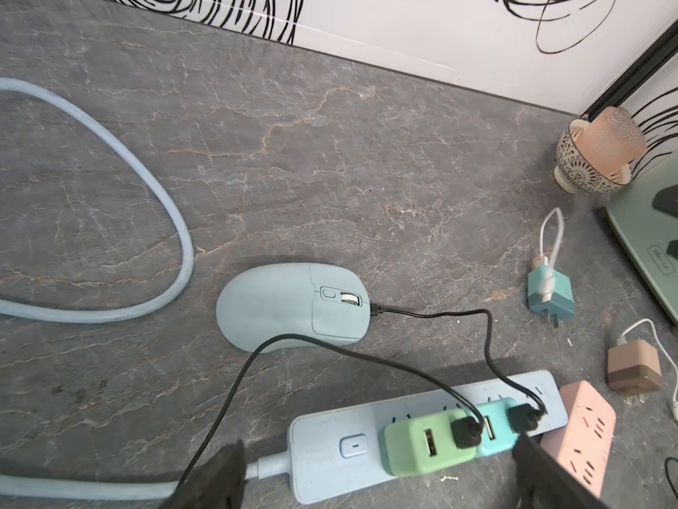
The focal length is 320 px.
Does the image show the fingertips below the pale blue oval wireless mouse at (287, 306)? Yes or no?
yes

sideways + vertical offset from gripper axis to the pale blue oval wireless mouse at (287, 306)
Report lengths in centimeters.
6.1cm to the left and 2.7cm down

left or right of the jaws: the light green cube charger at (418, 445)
right

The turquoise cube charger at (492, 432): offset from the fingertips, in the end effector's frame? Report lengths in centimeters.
6.7cm to the right, 7.5cm down and 6.7cm forward

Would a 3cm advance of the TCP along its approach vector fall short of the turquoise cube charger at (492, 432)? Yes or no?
yes

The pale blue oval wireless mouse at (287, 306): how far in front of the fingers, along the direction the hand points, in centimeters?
12.1cm

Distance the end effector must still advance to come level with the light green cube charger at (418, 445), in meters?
0.052m

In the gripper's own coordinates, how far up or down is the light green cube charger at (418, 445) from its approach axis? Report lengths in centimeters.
6.5cm down

